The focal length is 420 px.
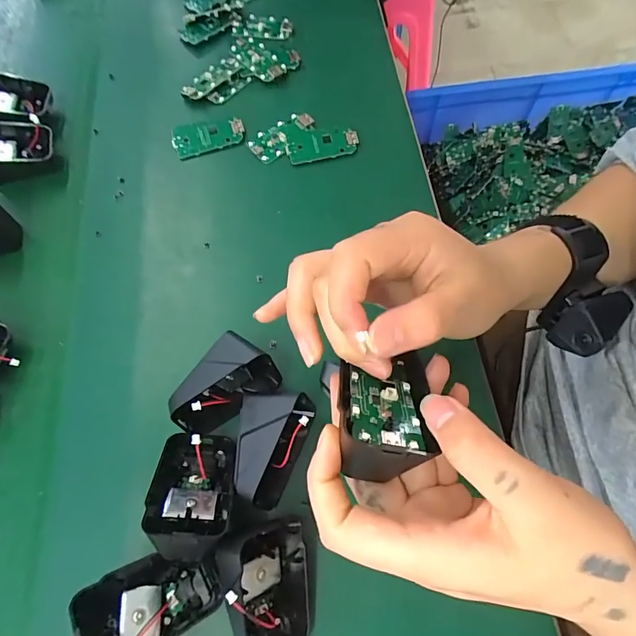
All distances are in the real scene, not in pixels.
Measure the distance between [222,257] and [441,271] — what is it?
0.651 ft

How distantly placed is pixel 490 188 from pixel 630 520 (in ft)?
1.89

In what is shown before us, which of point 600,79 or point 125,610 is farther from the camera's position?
point 600,79

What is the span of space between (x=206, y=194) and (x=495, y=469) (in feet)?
1.00

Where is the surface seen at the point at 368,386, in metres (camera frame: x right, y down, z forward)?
(0.024, 0.032, 0.201)

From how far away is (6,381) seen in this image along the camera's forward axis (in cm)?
30.7

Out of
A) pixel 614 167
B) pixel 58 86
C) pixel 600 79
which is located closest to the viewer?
pixel 614 167

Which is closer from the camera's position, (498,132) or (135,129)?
(135,129)

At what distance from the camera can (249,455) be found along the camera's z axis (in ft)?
0.81

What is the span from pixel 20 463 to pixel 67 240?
0.17 meters

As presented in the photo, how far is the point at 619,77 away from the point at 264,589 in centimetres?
97.9

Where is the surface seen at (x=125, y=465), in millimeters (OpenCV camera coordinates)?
(-134, 103, 296)

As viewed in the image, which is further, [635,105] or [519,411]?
[635,105]

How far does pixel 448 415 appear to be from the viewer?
173 millimetres

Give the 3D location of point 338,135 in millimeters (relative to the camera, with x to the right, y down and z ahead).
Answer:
(18, -166, 386)

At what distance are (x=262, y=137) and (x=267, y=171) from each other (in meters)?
0.04

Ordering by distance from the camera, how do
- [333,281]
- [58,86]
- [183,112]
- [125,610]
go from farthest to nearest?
[58,86]
[183,112]
[125,610]
[333,281]

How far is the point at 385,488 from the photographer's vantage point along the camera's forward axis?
0.641 feet

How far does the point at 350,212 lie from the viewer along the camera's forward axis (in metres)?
0.36

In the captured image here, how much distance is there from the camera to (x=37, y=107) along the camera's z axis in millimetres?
404

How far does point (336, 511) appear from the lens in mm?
171

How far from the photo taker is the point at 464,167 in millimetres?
793

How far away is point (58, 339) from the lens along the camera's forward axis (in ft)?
1.05
